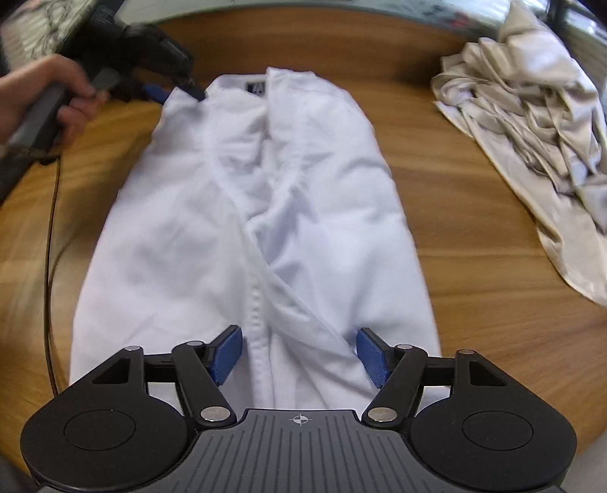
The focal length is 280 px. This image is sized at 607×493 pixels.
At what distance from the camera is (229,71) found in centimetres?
40.2

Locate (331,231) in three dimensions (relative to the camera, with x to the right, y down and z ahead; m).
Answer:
(0.016, -0.018, 0.163)

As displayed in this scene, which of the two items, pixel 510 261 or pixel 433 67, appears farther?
pixel 433 67

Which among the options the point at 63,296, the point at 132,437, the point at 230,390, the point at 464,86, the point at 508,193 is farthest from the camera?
the point at 464,86

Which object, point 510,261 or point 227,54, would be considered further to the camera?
point 227,54

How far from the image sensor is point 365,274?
0.149 m

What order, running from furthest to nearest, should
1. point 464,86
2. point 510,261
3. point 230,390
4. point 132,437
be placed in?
1. point 464,86
2. point 510,261
3. point 230,390
4. point 132,437

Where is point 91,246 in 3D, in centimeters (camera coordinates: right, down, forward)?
(-19.3, -1.5, 20.5)

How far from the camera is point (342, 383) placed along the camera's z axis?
120 millimetres

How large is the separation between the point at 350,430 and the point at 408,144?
0.324 m

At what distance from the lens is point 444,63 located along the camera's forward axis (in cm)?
37.5

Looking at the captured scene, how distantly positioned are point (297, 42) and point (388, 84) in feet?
0.565

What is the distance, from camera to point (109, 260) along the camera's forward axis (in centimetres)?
15.9

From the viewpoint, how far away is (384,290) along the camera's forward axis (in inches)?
5.78

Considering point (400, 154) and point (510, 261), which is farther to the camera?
point (400, 154)

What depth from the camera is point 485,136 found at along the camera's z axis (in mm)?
319

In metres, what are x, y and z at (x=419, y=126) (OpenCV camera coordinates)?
(0.154, -0.183, 0.329)

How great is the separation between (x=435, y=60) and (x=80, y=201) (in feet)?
1.970

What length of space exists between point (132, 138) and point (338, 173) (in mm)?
294

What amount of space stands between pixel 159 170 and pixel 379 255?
0.582 feet

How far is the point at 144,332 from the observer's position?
138 millimetres

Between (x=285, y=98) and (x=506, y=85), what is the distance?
36.0cm

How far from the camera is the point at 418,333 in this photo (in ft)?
0.451
